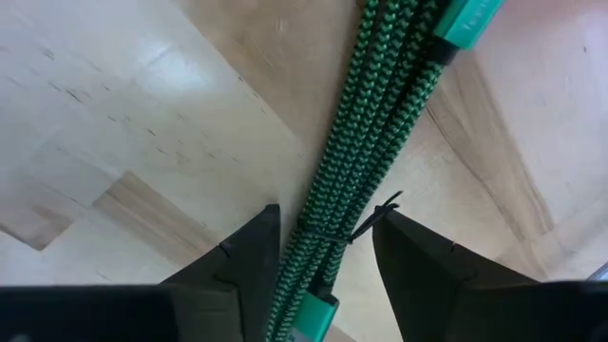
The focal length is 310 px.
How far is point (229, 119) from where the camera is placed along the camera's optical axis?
91 millimetres

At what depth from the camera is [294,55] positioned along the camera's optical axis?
0.284ft

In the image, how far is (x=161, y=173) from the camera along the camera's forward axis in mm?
96

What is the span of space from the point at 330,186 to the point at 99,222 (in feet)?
0.248

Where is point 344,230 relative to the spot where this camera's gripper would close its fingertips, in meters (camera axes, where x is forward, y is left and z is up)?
(0.001, -0.004, -0.003)

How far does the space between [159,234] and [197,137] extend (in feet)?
0.124

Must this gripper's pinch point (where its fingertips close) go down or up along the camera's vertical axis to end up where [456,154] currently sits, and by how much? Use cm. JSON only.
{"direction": "up", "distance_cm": 2.3}

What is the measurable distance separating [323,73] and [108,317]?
0.076 meters

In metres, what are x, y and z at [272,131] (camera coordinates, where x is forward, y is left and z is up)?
(0.095, 0.009, 0.011)

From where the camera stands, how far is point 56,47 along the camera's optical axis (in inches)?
3.04

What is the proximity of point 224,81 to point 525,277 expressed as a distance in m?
0.084

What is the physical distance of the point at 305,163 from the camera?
10.1 cm

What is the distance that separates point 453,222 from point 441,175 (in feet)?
0.077

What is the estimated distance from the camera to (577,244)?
0.136 meters

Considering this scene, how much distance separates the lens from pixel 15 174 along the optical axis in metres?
0.089

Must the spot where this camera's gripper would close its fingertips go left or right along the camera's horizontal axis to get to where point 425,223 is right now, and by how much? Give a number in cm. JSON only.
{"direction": "right", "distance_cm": 3.7}

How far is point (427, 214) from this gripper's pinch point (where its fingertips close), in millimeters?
38

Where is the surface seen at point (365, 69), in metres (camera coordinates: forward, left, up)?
(0.089, -0.018, 0.028)

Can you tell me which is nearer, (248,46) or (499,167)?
(248,46)

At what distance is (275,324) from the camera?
125 millimetres

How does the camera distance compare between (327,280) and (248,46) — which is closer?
(248,46)

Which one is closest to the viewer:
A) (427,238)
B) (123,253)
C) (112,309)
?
(112,309)

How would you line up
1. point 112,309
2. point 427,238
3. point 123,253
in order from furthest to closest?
1. point 123,253
2. point 427,238
3. point 112,309

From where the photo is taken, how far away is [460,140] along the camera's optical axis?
0.347ft

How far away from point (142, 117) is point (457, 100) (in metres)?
0.096

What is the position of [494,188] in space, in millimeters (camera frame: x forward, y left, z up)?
(117, -73, -8)
